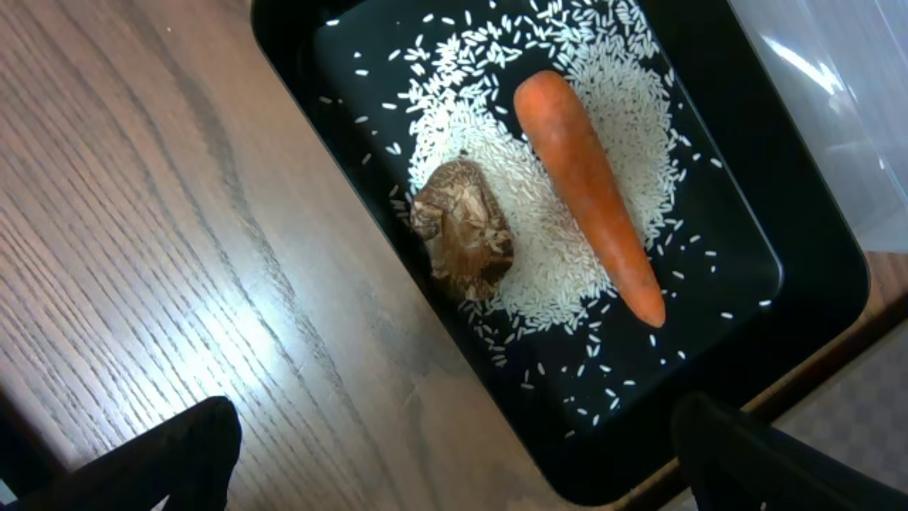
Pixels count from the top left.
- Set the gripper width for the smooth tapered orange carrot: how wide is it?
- 2.3 cm
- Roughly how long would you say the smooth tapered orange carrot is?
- 13.7 cm
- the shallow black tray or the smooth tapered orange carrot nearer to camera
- the smooth tapered orange carrot
